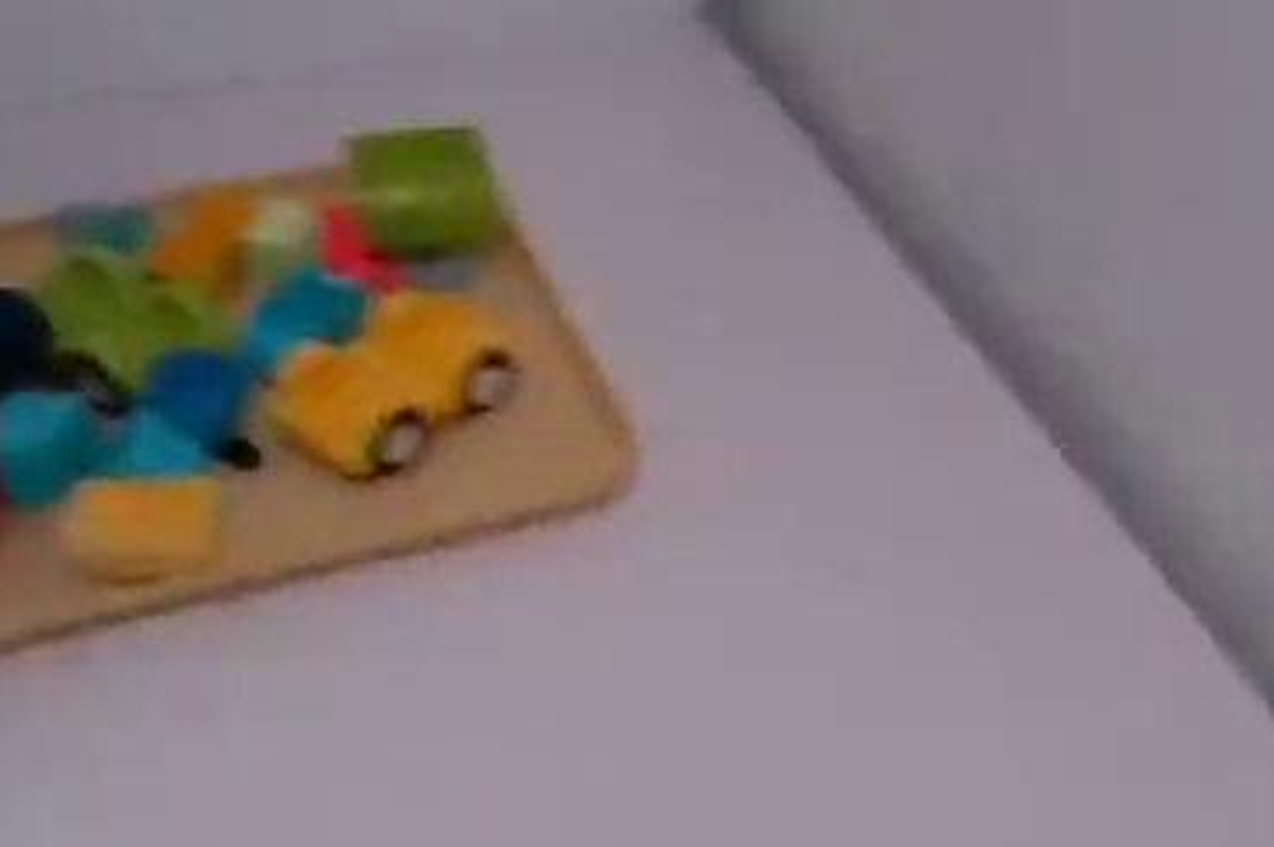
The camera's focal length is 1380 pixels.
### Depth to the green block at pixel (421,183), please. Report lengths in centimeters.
Approx. 61.6 centimeters.

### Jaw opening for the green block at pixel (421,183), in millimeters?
Approx. 64 millimeters.

